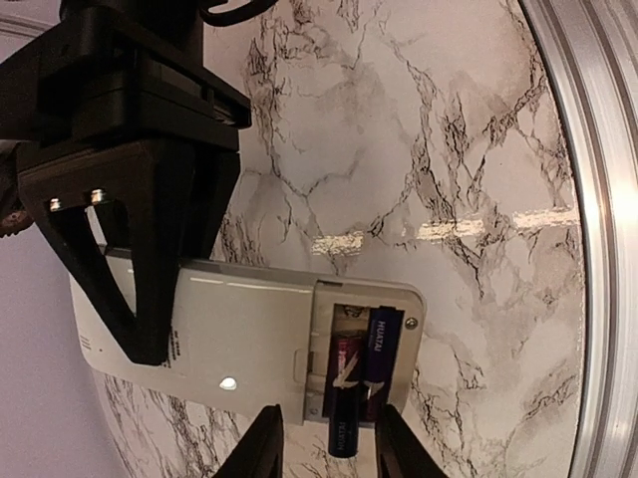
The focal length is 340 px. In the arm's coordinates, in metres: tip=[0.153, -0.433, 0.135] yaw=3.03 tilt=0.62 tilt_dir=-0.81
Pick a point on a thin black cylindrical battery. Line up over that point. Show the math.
Thin black cylindrical battery: pixel (346, 346)
Where the gripper would land: (340, 409)
Error right in the image: about 0.001 m
Error up in the image: about 0.021 m
Image right, in the arm's axes = (cos(yaw), sin(yaw)) = (cos(3.03), sin(3.03)) = (-0.994, 0.111)
Image up, in the arm's axes = (-sin(yaw), cos(yaw)) = (-0.111, -0.994)
Move = error right * image right + error up * image up = 0.001 * (-0.994, 0.111) + 0.021 * (-0.111, -0.994) = (-0.003, -0.021) m
Target = tip + move = (0.153, -0.433) + (-0.003, -0.021) = (0.150, -0.454) m
Length of the move = sqrt((-0.003)^2 + (-0.021)^2) = 0.021 m
Lined up before the move (within 0.02 m)? 0.021 >= 0.02, so no
